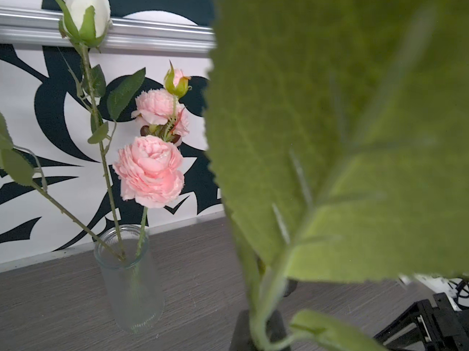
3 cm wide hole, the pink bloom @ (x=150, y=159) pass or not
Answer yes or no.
no

